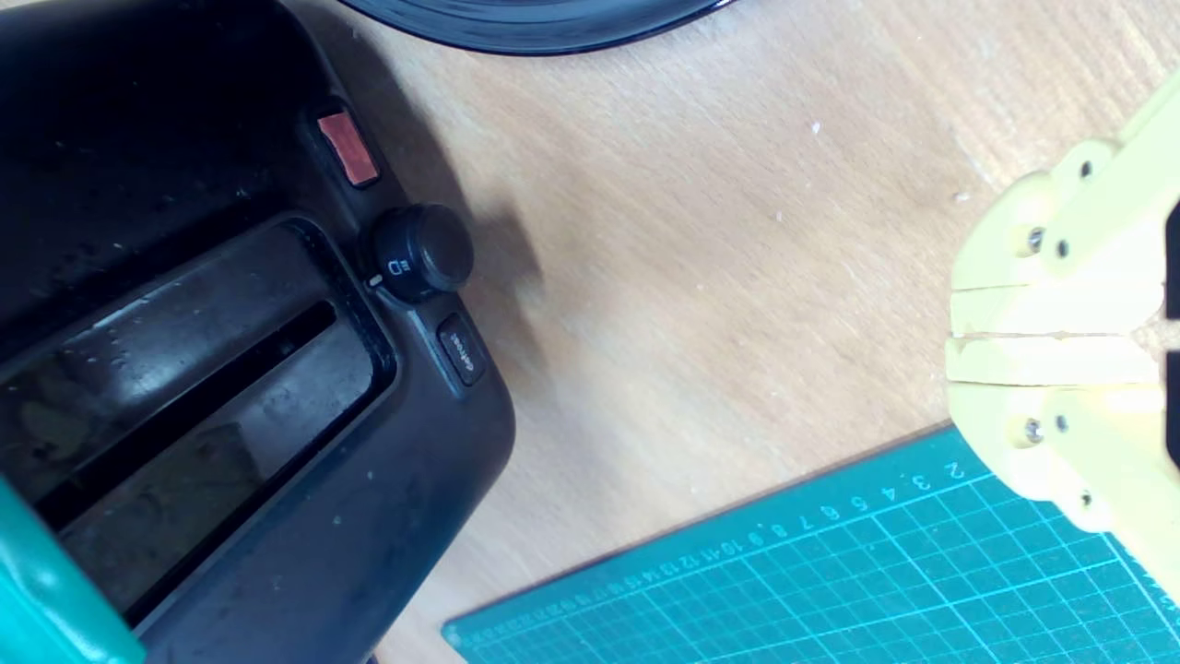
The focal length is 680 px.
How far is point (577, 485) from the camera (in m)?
0.38
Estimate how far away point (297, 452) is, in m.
0.22
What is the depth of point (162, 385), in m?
0.18
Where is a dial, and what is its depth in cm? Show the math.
Position in the image: (423, 251)
Edge pixels: (377, 265), (468, 236)
Span in pixels = √((468 − 377)² + (265 − 236)²) = 96 px
Real span ≈ 3.6 cm
Depth = focal length × real span ÷ span in pixels = 680 × 3.6 ÷ 96 = 25.5 cm
